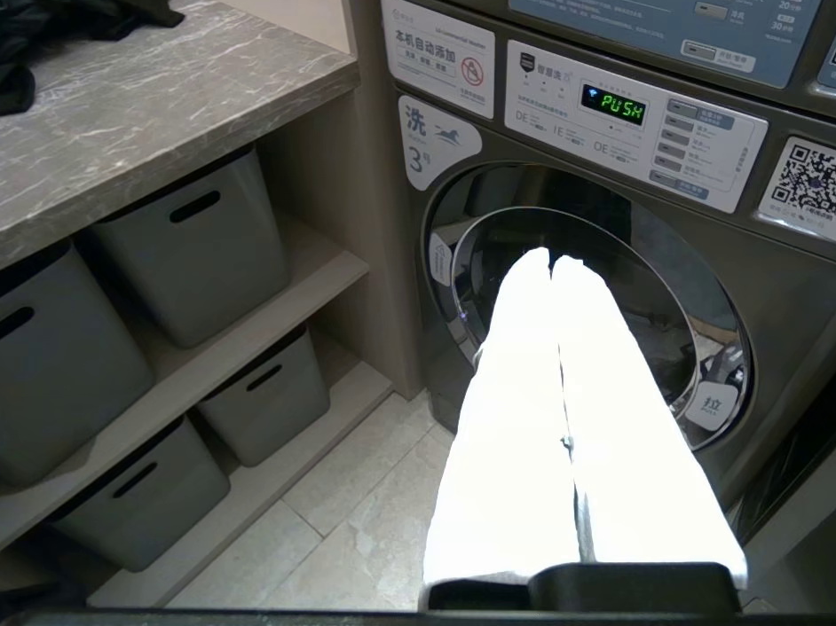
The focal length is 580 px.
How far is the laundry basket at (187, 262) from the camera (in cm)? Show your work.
Real size ≈ 22.8 cm
Edges: (134, 290), (274, 218)
Size in pixels = sqrt((274 - 134)^2 + (290 - 218)^2) = 157 px
Depth = focal length * real size / size in pixels = 580 * 22.8 / 157 = 84.2 cm
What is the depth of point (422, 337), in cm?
117.5
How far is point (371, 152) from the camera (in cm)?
89.5
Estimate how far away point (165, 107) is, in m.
0.716
